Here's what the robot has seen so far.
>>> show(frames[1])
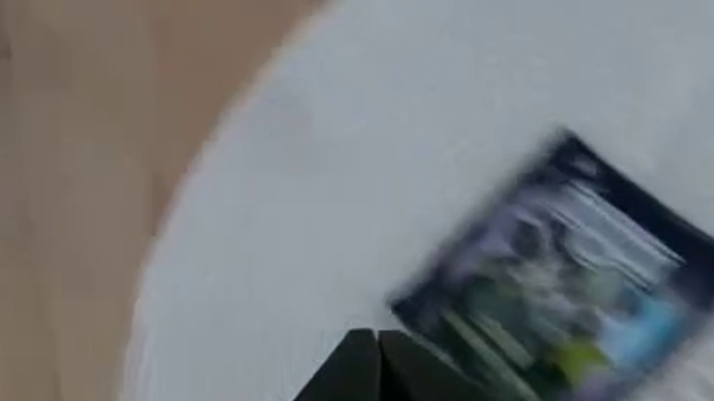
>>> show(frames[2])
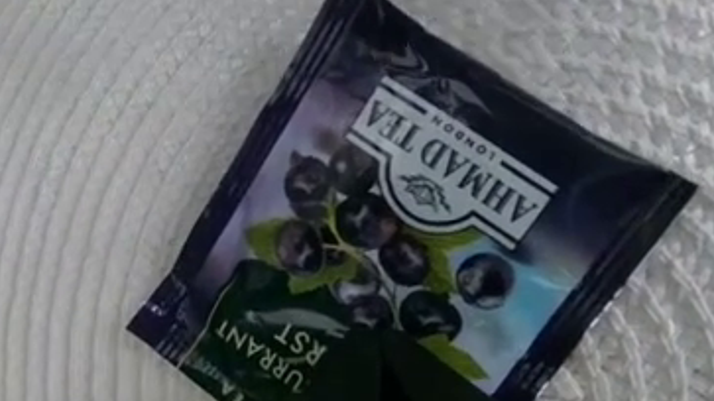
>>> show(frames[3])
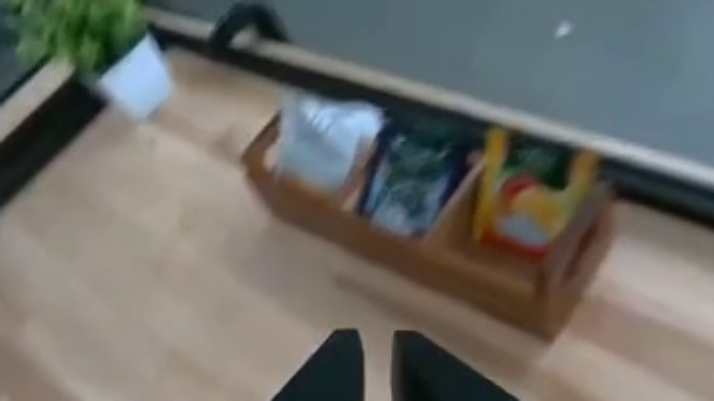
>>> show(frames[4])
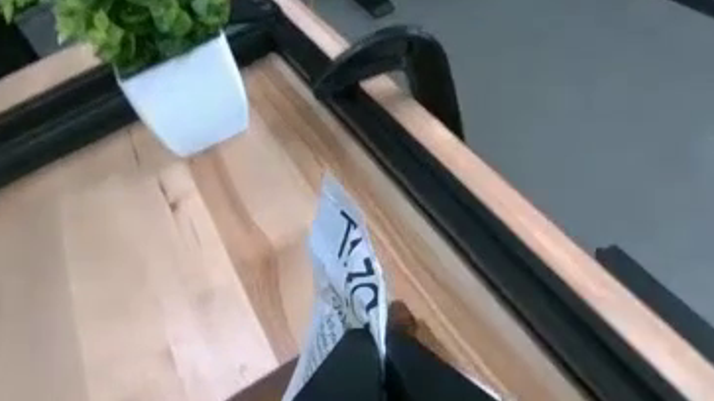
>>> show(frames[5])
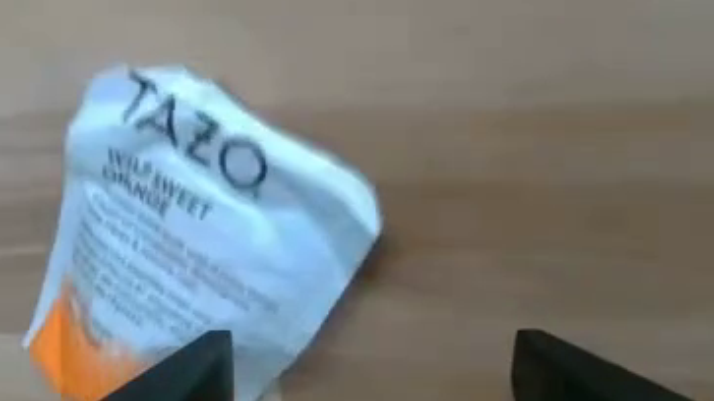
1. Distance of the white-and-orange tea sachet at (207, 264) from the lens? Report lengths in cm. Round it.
around 12 centimeters
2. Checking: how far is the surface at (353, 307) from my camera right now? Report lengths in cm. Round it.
around 12 centimeters
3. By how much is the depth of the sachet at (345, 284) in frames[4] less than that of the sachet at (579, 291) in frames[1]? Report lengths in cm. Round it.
6 centimeters
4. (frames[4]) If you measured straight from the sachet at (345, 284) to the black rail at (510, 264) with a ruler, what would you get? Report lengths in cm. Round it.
around 17 centimeters
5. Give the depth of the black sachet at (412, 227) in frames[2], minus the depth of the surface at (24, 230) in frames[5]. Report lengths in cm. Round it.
-4 centimeters
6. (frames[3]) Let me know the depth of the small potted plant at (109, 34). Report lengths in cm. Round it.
around 59 centimeters
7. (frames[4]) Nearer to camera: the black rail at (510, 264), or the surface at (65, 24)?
the black rail at (510, 264)
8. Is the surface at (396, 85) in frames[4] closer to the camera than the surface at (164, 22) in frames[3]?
yep
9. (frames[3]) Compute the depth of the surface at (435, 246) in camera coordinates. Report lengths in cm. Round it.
around 39 centimeters
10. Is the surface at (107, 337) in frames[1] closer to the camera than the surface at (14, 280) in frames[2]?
nope
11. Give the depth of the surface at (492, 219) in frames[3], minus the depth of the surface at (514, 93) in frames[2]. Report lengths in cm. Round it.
31 centimeters
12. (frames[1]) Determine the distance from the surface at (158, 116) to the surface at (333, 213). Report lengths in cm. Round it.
around 10 centimeters
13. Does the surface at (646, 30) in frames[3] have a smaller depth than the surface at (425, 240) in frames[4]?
nope
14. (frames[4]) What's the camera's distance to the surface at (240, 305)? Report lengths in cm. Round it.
around 31 centimeters
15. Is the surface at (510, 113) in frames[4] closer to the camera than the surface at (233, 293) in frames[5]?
nope
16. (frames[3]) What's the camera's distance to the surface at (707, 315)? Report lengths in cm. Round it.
around 34 centimeters
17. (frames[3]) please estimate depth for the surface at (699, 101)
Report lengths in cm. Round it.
around 149 centimeters
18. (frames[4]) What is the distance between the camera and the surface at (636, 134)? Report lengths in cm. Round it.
around 154 centimeters
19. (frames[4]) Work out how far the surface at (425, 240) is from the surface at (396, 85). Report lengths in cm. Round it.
around 12 centimeters
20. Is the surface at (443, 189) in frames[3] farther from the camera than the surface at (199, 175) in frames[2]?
yep
